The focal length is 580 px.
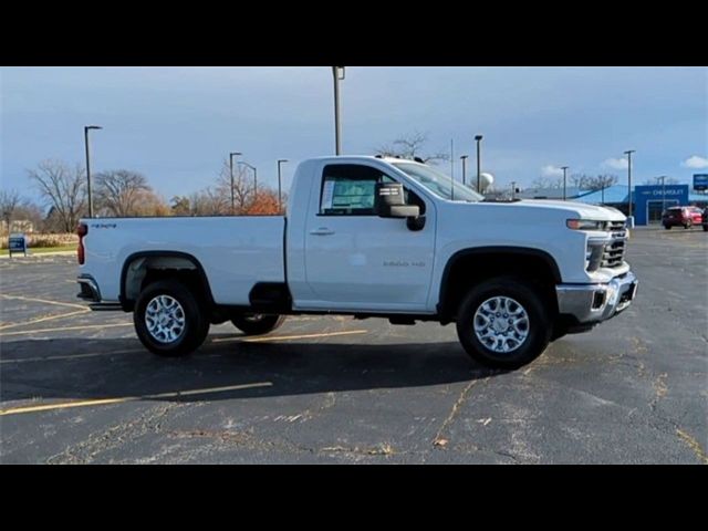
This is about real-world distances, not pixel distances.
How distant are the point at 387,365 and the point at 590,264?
7.48 feet

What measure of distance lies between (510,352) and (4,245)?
4443 cm

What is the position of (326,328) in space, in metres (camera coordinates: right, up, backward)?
(-0.40, -0.92, -8.58)

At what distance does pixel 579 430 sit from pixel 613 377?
63.1 inches

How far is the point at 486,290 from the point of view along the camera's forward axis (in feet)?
18.7

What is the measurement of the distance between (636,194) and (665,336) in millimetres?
73006

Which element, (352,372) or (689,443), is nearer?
(689,443)

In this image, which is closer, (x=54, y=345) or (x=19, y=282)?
(x=54, y=345)

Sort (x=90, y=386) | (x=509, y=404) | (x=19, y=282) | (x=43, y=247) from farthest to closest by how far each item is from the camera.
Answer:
(x=43, y=247)
(x=19, y=282)
(x=90, y=386)
(x=509, y=404)

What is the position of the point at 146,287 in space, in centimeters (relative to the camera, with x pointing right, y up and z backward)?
(-250, -26, -700)

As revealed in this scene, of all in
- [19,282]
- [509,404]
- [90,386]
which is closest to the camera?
[509,404]

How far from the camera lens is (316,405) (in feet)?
16.2

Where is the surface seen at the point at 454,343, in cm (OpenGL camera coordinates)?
(124, -97, -721)

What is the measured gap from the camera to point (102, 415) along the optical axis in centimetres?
480

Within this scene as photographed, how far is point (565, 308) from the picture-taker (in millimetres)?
5465

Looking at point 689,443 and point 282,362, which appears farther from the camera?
point 282,362

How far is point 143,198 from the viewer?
191 feet

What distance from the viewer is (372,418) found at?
4.56m

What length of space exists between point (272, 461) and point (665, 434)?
108 inches

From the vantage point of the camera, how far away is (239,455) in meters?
3.91

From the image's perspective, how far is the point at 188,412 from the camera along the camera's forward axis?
15.9ft

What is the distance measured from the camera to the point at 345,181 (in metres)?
6.29

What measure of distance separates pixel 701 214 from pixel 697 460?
53134 millimetres
